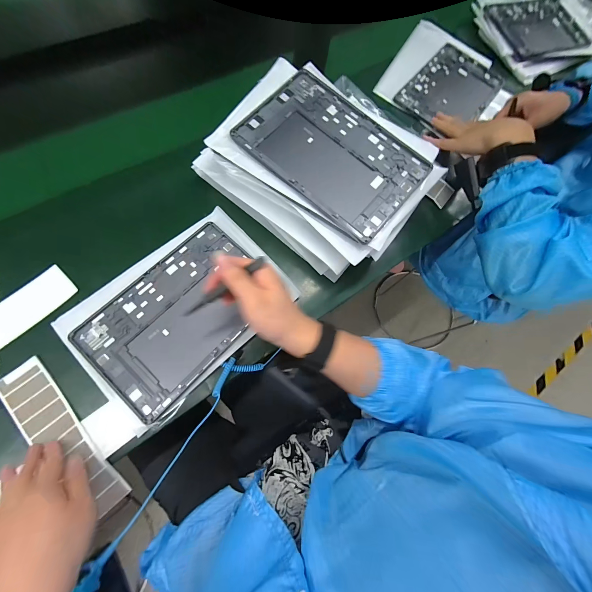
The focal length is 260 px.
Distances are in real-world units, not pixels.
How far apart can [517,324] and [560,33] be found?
934 millimetres

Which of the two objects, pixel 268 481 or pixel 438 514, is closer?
pixel 438 514

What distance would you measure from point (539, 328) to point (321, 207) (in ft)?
4.032

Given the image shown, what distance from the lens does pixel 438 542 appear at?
0.161 m

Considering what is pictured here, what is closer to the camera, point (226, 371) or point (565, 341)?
point (226, 371)

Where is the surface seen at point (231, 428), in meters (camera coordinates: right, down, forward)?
(-0.124, 0.254, 0.498)

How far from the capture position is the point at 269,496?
30.7 cm

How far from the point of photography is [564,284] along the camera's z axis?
34.2 centimetres

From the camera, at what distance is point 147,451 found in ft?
1.611

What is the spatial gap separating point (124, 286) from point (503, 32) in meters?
0.981

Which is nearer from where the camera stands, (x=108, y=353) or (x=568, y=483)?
(x=568, y=483)

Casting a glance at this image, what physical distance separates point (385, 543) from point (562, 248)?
40.4cm

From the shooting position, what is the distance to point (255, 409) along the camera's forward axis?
1.605 ft

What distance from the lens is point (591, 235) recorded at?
1.101ft

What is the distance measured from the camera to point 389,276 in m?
1.235

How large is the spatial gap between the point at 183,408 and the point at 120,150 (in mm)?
465

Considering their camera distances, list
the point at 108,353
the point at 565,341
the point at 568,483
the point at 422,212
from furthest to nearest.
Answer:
the point at 565,341, the point at 422,212, the point at 108,353, the point at 568,483

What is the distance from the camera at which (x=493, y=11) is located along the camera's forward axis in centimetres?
64.6

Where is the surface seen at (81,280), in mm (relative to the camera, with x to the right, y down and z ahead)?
(-314, -23, 383)

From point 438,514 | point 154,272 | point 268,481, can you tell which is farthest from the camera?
point 154,272

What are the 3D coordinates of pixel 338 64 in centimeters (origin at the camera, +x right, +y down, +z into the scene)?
(8.9, -49.0, 55.2)

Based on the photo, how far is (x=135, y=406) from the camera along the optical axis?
1.102ft

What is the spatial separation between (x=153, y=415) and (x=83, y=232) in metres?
0.301
